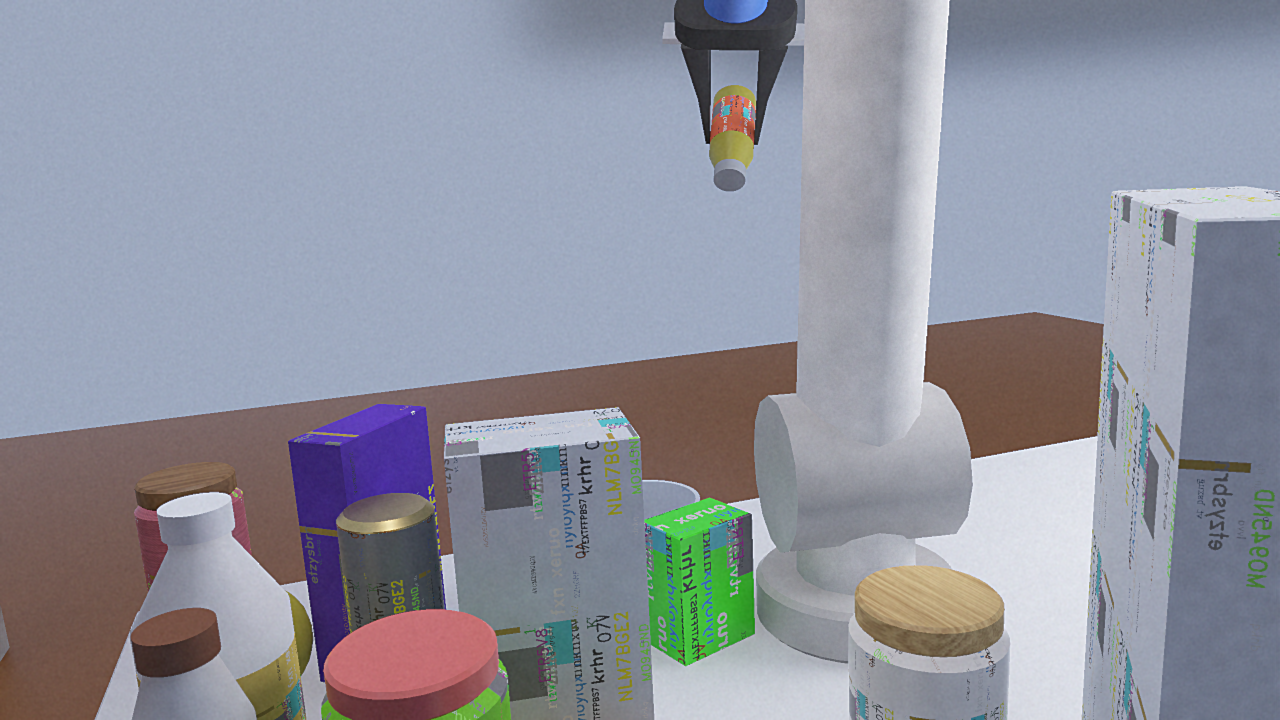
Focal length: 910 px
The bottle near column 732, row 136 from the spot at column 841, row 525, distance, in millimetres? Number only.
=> 428
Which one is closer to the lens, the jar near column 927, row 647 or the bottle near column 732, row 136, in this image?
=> jar
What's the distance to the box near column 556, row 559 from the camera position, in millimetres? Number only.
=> 483
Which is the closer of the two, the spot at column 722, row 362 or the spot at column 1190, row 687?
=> spot at column 1190, row 687
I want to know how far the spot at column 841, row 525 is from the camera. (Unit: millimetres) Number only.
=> 569
